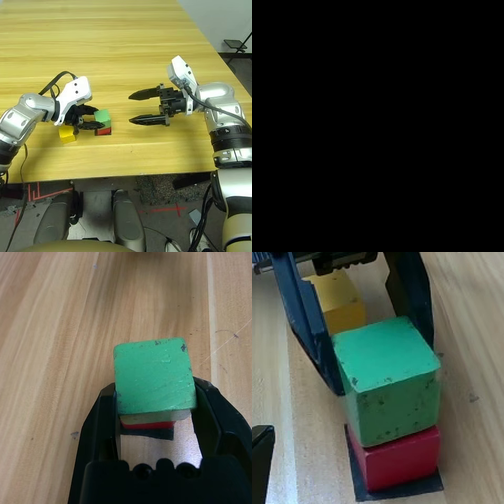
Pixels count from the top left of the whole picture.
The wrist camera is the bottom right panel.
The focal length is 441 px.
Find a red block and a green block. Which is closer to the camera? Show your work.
Red block: at (394, 458), depth ~ 22.2 cm
Green block: at (385, 378), depth ~ 18.8 cm
Compare the depths: 18.8 < 22.2
Answer: green block
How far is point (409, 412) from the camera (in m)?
0.202
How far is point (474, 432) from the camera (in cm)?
26.3
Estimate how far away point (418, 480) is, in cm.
24.5
